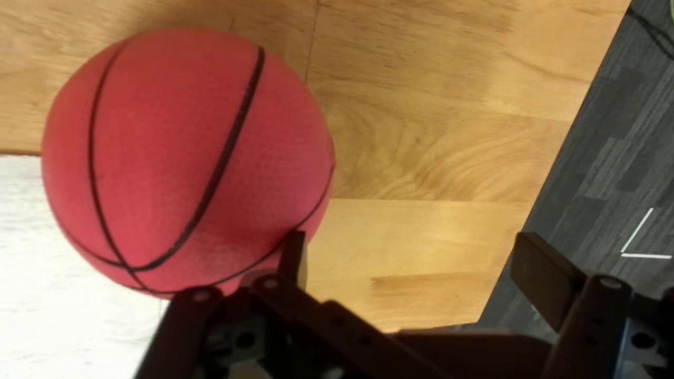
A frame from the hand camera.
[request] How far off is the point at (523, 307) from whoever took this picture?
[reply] 2.055 m
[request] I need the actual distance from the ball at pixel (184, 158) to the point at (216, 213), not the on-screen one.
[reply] 0.022 m
